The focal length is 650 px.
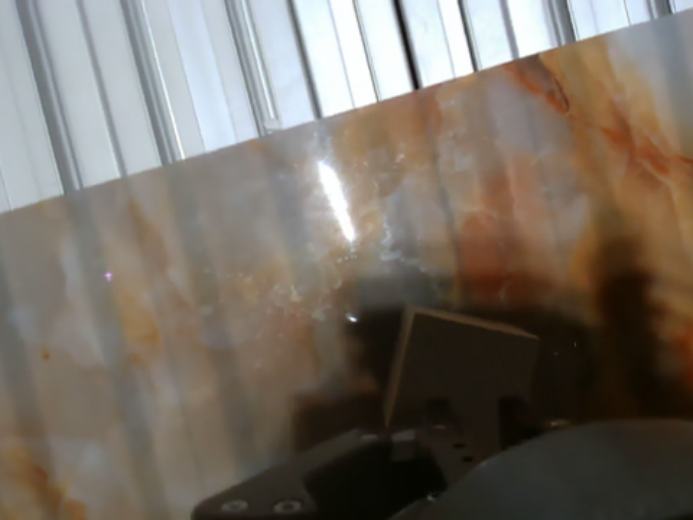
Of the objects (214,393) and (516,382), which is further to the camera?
(214,393)

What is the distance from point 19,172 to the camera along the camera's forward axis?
296mm

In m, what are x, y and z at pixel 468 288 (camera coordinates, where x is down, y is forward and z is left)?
(0.013, 0.292, -0.055)

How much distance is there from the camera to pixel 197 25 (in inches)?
11.56

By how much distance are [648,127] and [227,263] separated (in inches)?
7.79

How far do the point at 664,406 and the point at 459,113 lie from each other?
161 millimetres

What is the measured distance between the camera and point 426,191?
0.958ft

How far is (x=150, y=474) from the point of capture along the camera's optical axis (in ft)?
0.97

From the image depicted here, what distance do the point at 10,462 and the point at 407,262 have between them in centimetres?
19.9

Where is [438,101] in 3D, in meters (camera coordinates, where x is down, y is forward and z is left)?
(-0.071, 0.291, -0.041)

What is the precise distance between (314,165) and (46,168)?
0.389 ft

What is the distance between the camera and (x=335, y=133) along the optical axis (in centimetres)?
29.2

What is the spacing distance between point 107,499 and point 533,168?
0.794ft

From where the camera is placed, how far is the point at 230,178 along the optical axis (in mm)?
294

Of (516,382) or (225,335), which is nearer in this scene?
(516,382)

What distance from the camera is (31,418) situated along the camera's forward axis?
11.71 inches

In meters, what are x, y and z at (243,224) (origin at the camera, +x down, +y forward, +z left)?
(-0.016, 0.294, 0.046)

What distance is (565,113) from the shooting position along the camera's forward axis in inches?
11.41

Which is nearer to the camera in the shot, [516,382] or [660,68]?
[516,382]

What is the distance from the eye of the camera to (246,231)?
0.964ft

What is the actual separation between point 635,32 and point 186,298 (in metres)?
0.23
